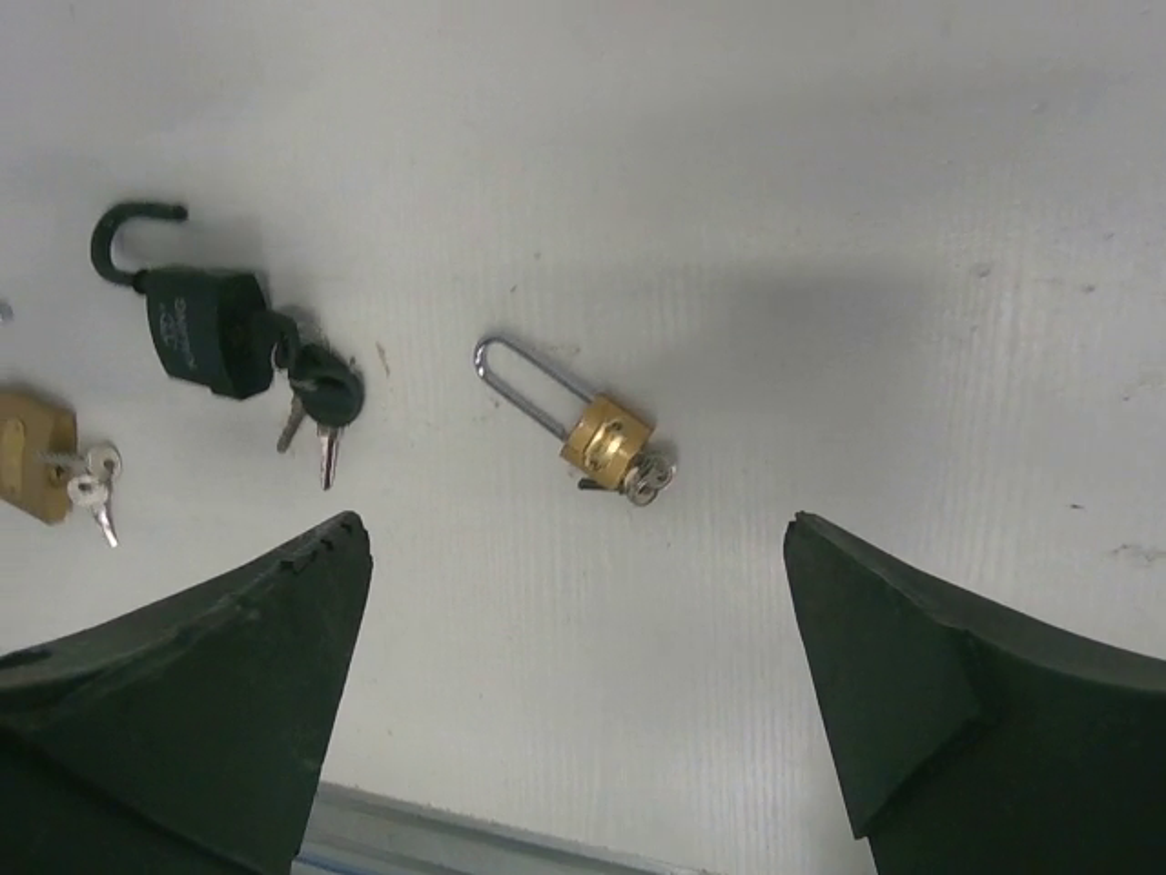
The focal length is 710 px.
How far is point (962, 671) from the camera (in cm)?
8.1
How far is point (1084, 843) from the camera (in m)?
0.066
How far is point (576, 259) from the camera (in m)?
0.270
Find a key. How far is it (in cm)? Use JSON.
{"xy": [330, 391], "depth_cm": 30.9}
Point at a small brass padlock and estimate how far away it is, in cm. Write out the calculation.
Position in the image: (605, 445)
Edge pixels: (476, 360), (662, 487)
Apparent size = sqrt((662 - 476)^2 + (487 - 360)^2) = 225 px
True size: about 9.3 cm
Distance = focal length * true size / apparent size = 710 * 9.3 / 225 = 29.3 cm
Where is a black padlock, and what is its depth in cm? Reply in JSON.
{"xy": [215, 332], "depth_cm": 30.1}
